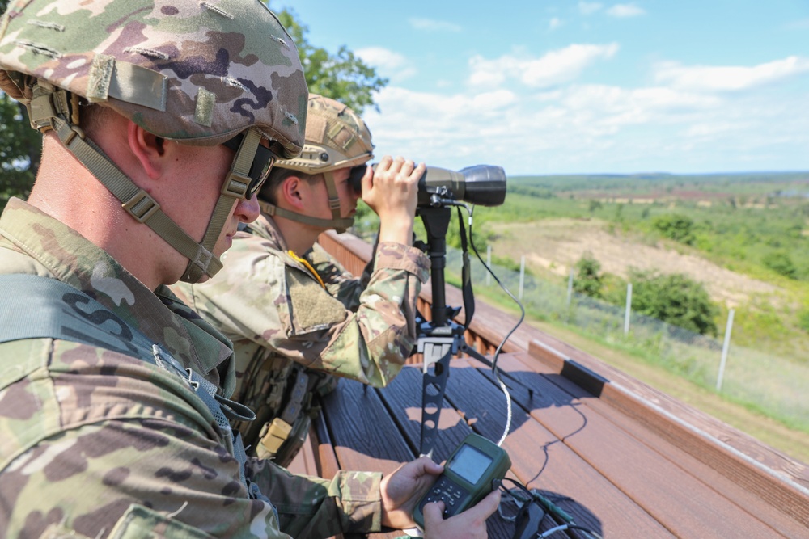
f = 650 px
* **the tripod at 440,330 max extent:** 0.53 m
* **the soldier wearing helmet at 311,285-the spotting scope at 454,186 closer to camera:** the soldier wearing helmet
* **the spotting scope at 454,186 size along longest axis:** 0.33 m
